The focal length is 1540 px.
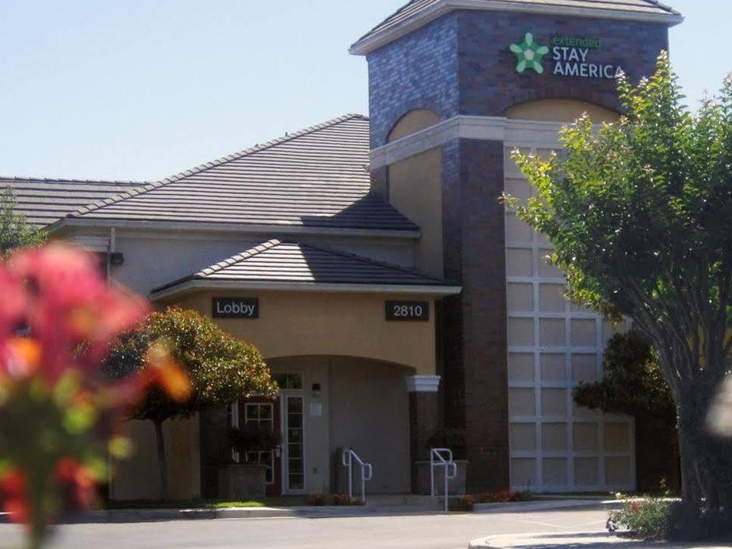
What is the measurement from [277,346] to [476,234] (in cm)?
454

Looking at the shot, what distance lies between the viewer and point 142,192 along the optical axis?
32.2 metres

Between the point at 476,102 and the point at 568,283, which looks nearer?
the point at 568,283

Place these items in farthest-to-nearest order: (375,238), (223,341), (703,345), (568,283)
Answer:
1. (375,238)
2. (223,341)
3. (568,283)
4. (703,345)

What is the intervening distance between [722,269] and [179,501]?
12723 millimetres

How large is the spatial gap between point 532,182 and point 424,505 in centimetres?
938

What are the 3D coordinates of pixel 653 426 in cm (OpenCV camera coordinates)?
(584, 308, 3091)

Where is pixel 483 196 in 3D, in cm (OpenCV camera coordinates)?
(231, -154, 3024)

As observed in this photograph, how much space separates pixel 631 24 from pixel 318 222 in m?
7.56

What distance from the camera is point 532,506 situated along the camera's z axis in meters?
26.2

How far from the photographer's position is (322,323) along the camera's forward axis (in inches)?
1161

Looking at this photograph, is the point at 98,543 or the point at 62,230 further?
the point at 62,230

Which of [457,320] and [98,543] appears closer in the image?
[98,543]

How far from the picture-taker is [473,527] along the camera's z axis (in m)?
20.8

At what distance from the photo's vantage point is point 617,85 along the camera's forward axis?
30789mm

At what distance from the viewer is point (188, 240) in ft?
102

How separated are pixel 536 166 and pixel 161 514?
9237 millimetres

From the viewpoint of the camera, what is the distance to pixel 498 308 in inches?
1195

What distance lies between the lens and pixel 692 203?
17.7 meters

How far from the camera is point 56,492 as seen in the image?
491mm

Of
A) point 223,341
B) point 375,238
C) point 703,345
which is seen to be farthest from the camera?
point 375,238

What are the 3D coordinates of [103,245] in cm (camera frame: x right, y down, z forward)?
(-503, -55, 3007)

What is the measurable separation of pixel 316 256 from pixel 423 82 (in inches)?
168
